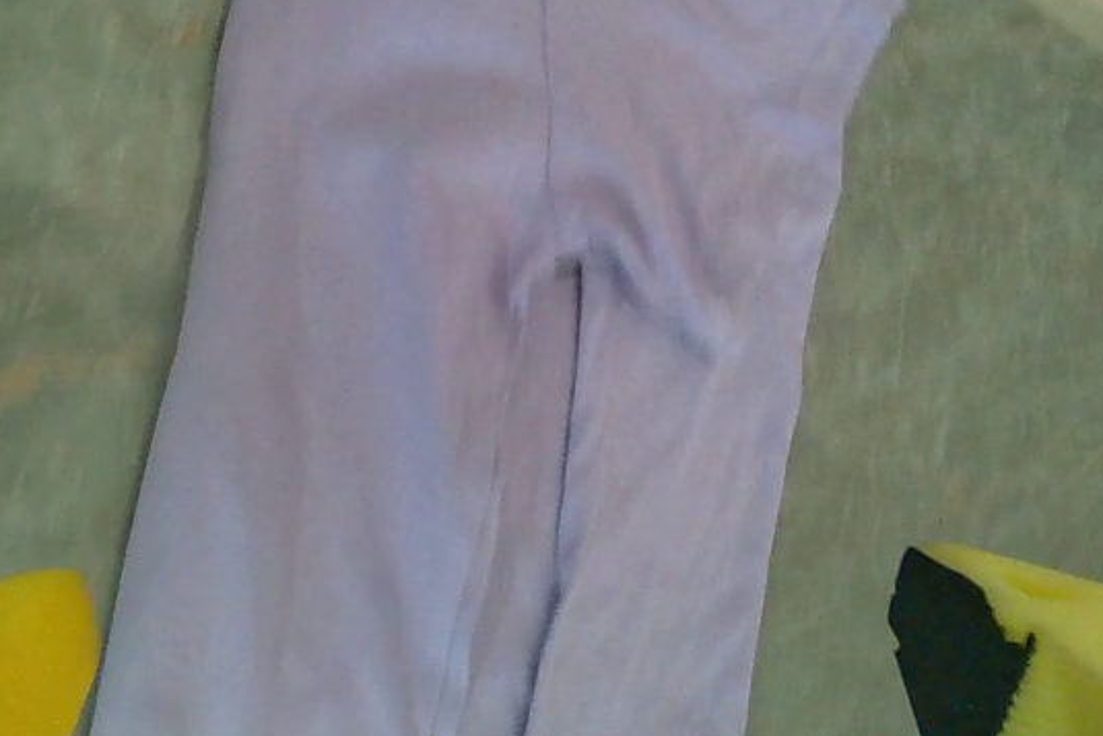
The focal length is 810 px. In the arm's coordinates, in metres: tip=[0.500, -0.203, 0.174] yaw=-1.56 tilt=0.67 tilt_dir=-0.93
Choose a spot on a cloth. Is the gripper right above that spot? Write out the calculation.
Cloth: pixel (551, 44)
Where the gripper would land: (194, 383)
Gap right in the picture ≈ 0.120 m
Gap up in the picture ≈ 0.104 m
Picture right, in the arm's axes = (cos(yaw), sin(yaw)) = (cos(-1.56), sin(-1.56)) = (0.011, -1.000)
Picture up, in the arm's axes = (-sin(yaw), cos(yaw)) = (1.000, 0.011)
Move = gap right × picture right + gap up × picture up = 0.120 × (0.011, -1.000) + 0.104 × (1.000, 0.011) = (0.105, -0.119) m
New position = tip + move = (0.500, -0.203) + (0.105, -0.119) = (0.605, -0.322) m
Distance to move = √(0.105² + (-0.119)²) = 0.159 m
Lined up (within 0.02 m)? 0.159 ≥ 0.02, so no
